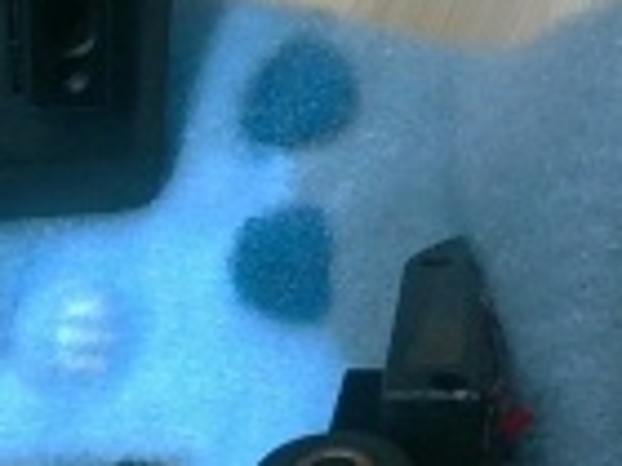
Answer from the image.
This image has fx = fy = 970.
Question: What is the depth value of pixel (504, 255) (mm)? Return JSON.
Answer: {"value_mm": 91}

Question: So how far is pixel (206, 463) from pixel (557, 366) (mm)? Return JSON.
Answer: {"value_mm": 43}

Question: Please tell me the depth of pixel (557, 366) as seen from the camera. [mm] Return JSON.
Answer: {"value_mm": 81}

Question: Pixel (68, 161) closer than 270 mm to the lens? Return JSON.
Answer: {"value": true}

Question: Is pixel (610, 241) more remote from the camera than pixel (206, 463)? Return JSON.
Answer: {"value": false}

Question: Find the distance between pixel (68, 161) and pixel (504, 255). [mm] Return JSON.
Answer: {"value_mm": 53}

